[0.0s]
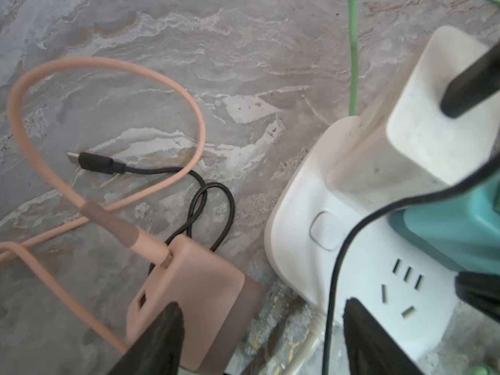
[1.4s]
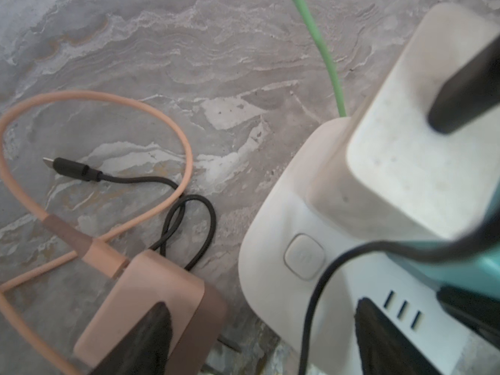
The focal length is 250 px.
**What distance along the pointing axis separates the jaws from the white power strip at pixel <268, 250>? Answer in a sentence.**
The along-axis distance from the fingertips to the white power strip at pixel <268, 250> works out to 1.8 cm.

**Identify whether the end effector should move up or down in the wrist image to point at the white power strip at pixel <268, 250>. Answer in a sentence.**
To line up on the white power strip at pixel <268, 250>, the camera view shows the gripper should go up.

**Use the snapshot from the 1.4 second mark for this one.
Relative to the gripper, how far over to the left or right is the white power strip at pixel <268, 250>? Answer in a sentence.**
Centering the tool tip on the white power strip at pixel <268, 250> calls for a sideways translation of 0.3 cm right.

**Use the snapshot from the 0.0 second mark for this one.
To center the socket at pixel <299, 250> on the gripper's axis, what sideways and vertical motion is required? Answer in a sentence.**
To center the socket at pixel <299, 250> on the tool axis, the gripper moves 1.8 cm right and 0.2 cm up.

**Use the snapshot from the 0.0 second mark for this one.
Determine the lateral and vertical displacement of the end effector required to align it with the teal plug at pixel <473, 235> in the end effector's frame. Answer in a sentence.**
Lining up the fingers on the teal plug at pixel <473, 235> means moving them 7.5 cm right and 2.8 cm up.

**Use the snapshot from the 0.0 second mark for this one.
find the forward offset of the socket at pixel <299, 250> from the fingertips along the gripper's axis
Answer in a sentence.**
For the fingertips to be even with the socket at pixel <299, 250>, the arm must advance 2.9 cm.

